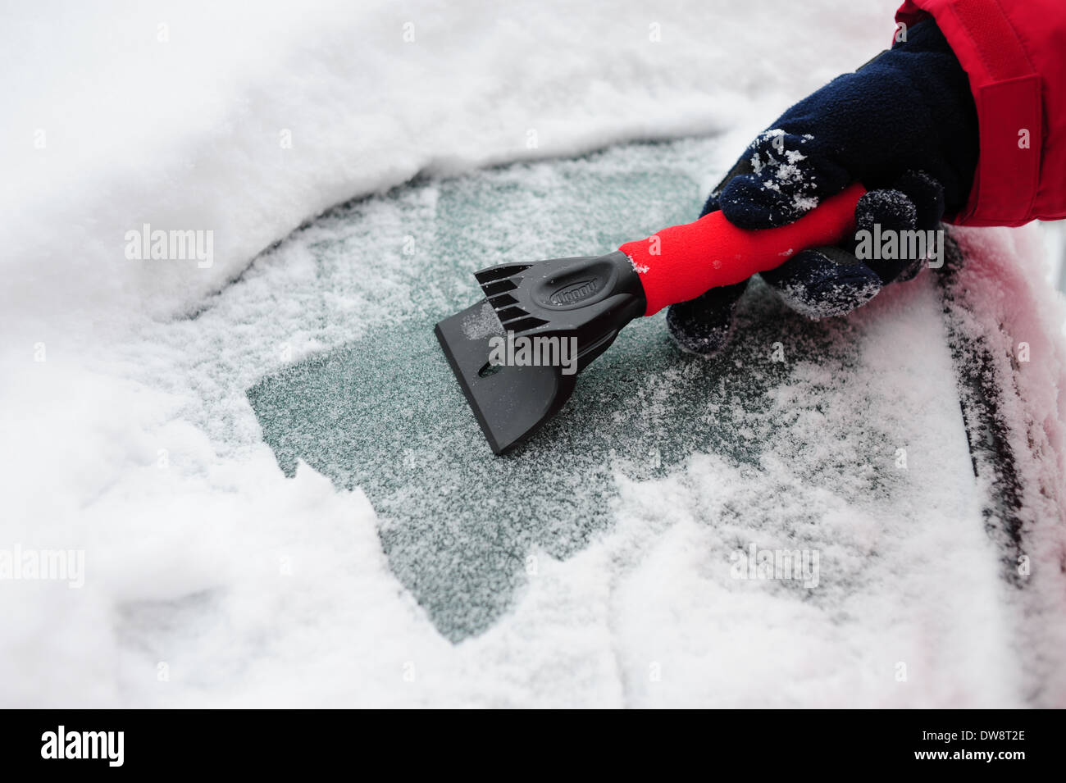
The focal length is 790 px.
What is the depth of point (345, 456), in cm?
42.6
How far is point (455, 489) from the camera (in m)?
0.42
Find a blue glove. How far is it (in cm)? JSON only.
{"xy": [832, 153], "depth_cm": 42.0}
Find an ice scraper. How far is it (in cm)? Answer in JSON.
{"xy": [596, 305], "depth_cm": 40.7}
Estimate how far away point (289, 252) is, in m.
0.50
